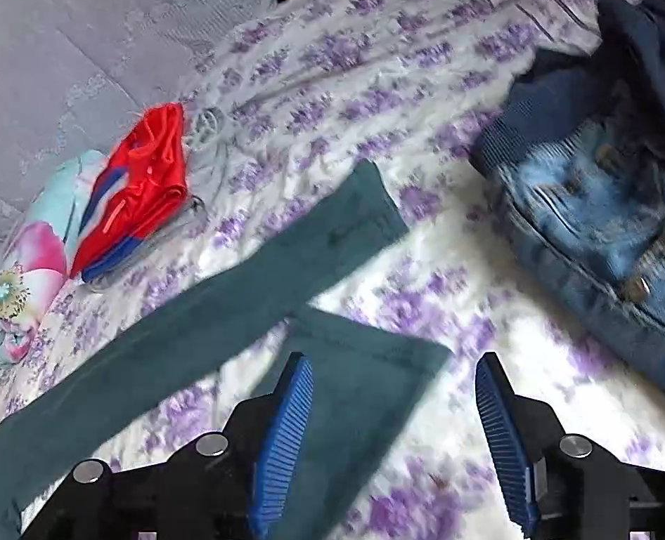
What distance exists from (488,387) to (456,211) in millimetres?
158

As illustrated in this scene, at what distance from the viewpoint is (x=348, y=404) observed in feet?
0.649

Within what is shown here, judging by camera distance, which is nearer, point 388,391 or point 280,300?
point 388,391

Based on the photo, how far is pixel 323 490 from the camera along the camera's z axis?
17.4 cm

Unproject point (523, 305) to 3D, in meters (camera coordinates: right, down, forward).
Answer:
(0.083, 0.016, 0.175)

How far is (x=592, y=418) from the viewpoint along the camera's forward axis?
12.7cm

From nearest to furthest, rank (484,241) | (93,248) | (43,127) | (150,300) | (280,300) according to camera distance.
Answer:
(484,241), (280,300), (150,300), (93,248), (43,127)

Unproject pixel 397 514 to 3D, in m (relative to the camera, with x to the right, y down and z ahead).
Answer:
(0.022, 0.096, 0.149)

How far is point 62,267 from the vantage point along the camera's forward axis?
2.046 ft

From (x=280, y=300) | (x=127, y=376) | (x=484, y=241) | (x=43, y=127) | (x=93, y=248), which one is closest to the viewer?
(x=484, y=241)

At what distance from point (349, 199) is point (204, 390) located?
16.0 centimetres

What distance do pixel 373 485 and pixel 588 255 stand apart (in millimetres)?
127

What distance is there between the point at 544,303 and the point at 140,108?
808mm

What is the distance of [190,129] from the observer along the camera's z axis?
485 mm

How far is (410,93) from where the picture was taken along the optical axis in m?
0.391

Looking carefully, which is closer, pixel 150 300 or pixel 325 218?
pixel 325 218

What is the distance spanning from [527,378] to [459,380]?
3.0cm

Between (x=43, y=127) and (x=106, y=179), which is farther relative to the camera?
(x=43, y=127)

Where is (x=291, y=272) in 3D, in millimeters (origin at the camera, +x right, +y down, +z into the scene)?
(-27, 1, 287)

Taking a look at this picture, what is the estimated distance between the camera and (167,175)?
444mm

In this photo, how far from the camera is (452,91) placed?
0.351 metres

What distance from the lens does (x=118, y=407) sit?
0.304m

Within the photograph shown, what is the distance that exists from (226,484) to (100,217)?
52.6cm
